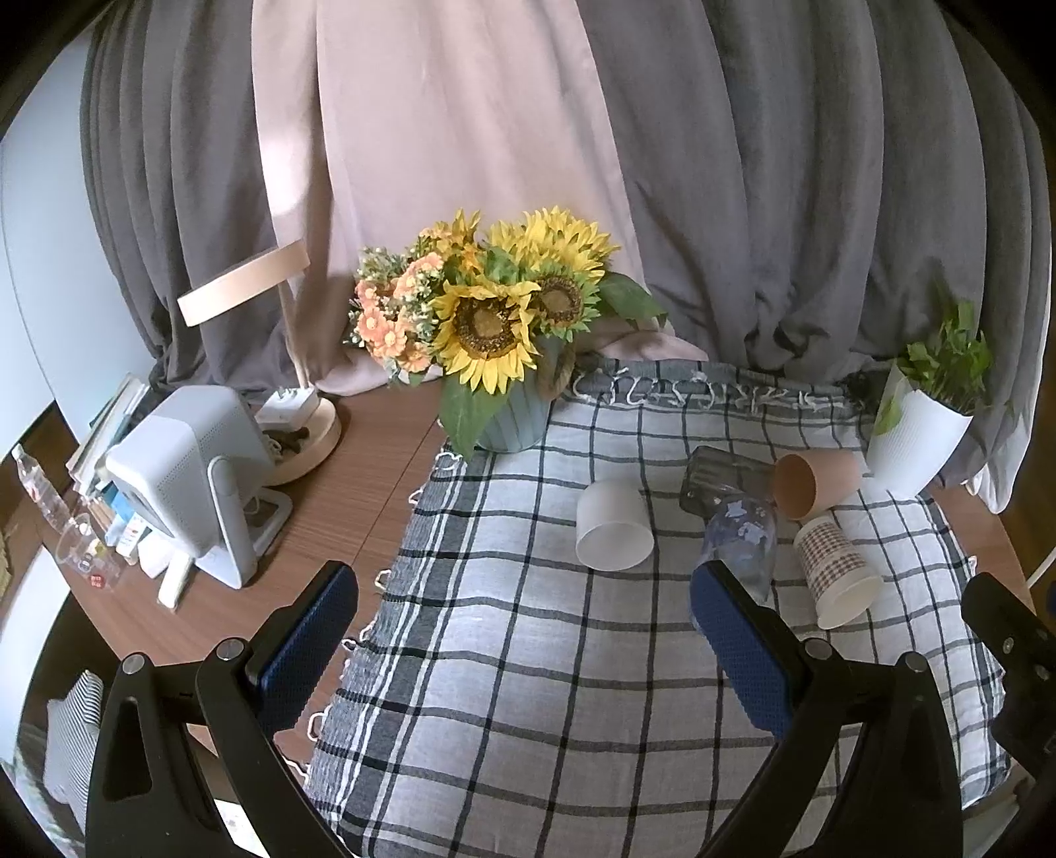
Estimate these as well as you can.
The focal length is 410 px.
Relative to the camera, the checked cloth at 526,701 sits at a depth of 0.268 m.
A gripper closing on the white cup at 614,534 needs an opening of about 0.062 m.
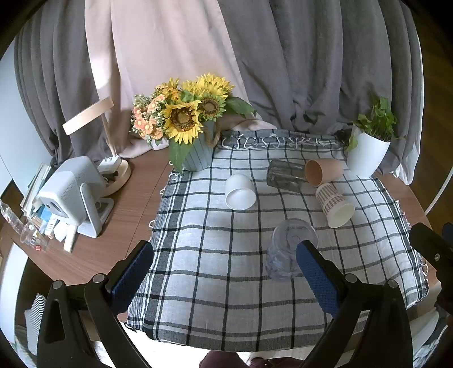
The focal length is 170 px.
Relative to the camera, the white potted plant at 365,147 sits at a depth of 0.369 m.
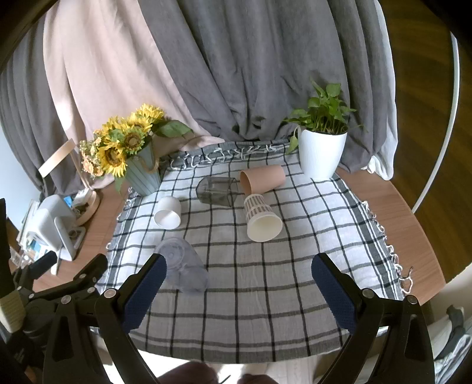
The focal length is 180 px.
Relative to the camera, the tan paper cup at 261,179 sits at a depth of 0.439 m.
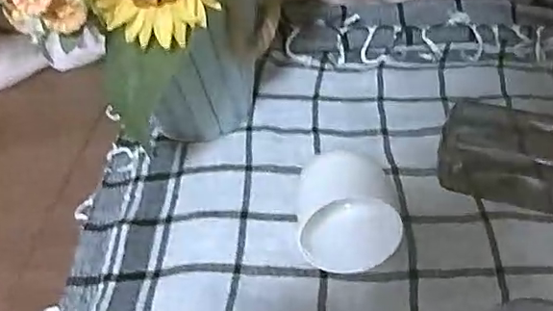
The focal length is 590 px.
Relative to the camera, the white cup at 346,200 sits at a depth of 0.360 m.
